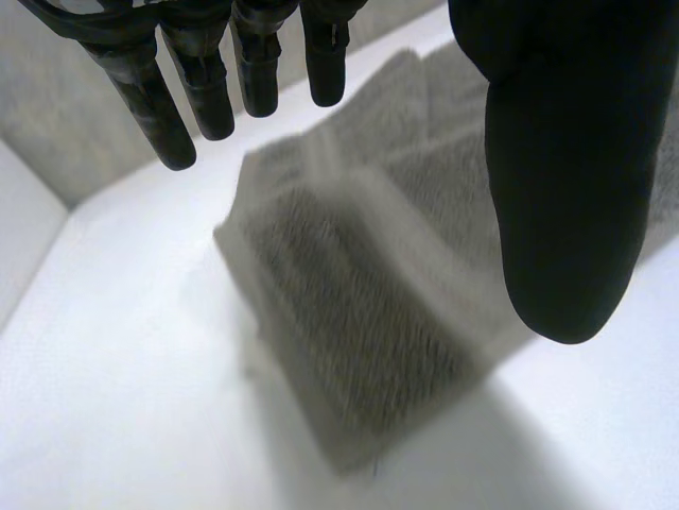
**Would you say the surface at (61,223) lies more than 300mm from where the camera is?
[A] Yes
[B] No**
[A] Yes

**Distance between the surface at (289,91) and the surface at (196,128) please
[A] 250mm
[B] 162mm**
[B] 162mm

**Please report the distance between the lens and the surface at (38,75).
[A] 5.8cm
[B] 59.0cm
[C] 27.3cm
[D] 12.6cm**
[B] 59.0cm

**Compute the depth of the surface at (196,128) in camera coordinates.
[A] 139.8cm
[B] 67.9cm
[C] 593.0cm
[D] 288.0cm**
[B] 67.9cm

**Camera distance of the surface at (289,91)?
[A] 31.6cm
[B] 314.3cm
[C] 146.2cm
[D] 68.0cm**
[D] 68.0cm

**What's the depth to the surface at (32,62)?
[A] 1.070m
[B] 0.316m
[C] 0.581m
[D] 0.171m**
[C] 0.581m

